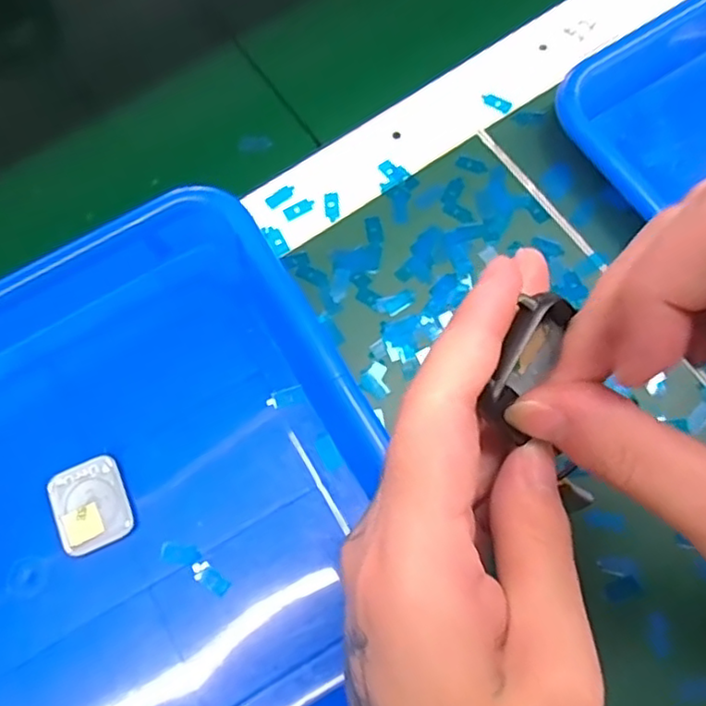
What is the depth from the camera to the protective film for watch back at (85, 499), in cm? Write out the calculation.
Edges: (76, 464), (104, 547)
Actual size across the view ≈ 3.9 cm
Size in the image = sqrt((104 - 76)^2 + (547 - 464)^2) = 88 px
Focal length ≈ 630 px
Distance = focal length * actual size / size in the image = 630 * 3.9 / 88 = 27.9 cm
